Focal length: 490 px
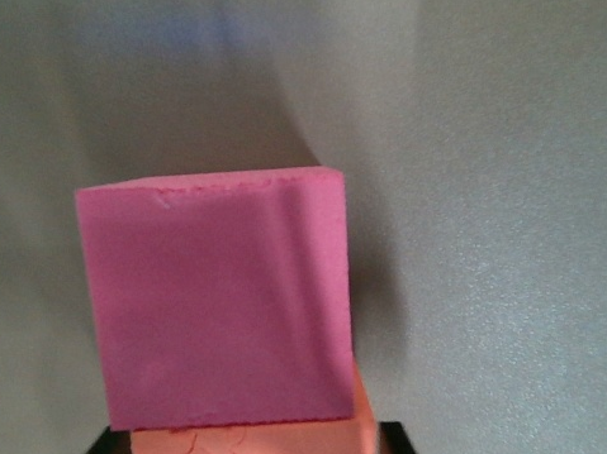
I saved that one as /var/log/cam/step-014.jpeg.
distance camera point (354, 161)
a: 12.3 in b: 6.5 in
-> b: 6.5 in
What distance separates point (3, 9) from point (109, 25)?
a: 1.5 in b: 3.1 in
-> a: 1.5 in
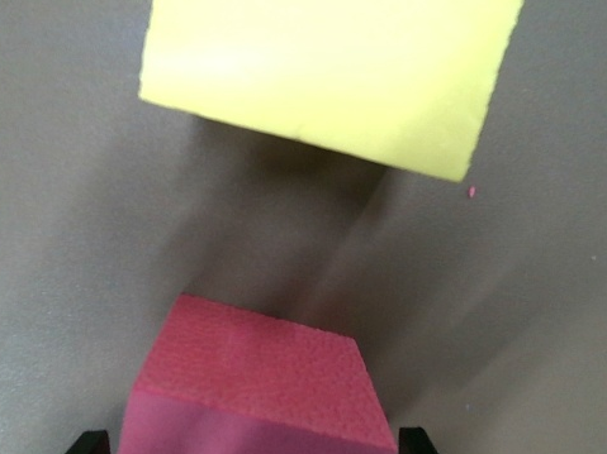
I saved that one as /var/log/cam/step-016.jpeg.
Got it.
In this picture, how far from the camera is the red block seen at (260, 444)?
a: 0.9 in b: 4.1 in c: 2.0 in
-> b: 4.1 in
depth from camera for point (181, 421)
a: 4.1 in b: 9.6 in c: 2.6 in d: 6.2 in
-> a: 4.1 in
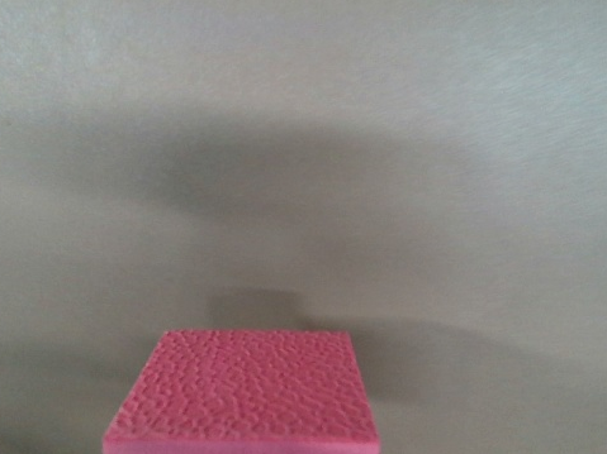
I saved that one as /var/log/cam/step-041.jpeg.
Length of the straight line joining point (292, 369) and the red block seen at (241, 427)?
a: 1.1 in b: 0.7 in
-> a: 1.1 in
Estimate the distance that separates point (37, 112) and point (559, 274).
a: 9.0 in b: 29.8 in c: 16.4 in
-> a: 9.0 in
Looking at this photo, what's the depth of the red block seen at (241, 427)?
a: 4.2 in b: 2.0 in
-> a: 4.2 in
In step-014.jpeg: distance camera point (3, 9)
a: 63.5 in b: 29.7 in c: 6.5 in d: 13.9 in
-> c: 6.5 in
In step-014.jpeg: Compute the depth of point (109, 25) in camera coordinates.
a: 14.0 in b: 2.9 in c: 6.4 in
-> c: 6.4 in
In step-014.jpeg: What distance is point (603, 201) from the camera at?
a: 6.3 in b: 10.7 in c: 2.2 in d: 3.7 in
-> a: 6.3 in
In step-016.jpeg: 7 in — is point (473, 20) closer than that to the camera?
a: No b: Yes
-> b: Yes
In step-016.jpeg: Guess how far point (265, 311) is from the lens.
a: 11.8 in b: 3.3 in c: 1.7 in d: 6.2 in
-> d: 6.2 in
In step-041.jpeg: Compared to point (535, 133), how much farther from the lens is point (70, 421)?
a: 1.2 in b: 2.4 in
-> b: 2.4 in
